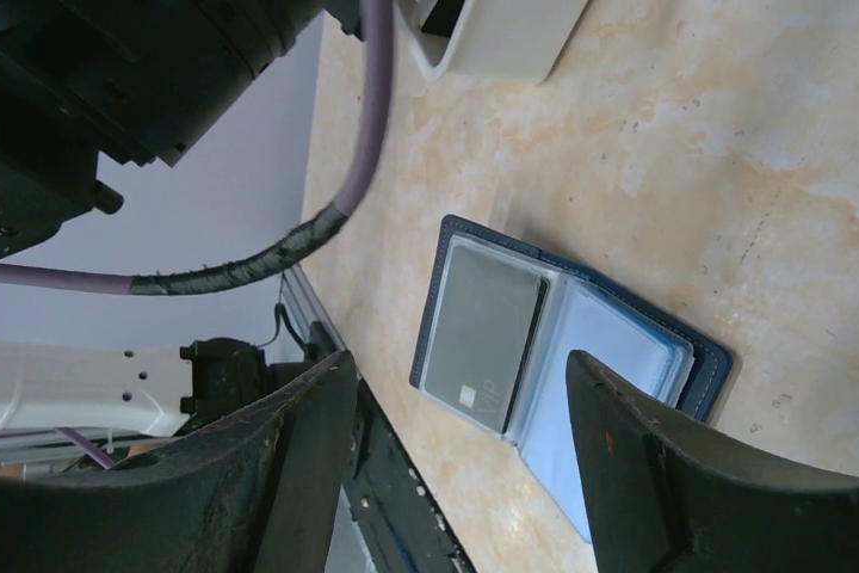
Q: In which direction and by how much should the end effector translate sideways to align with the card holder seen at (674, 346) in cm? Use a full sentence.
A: Centering the tool tip on the card holder seen at (674, 346) calls for a sideways translation of 7.4 centimetres to the right.
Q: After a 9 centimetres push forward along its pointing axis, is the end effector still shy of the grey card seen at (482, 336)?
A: nope
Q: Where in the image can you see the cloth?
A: I'd need a view that shows the cloth, and this one doesn't.
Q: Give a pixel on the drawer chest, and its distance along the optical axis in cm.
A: There isn't a drawer chest in this view.
